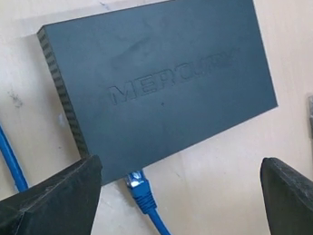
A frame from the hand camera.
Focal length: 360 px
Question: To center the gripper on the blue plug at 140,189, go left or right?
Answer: left

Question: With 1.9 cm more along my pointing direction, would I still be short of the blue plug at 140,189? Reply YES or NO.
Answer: YES

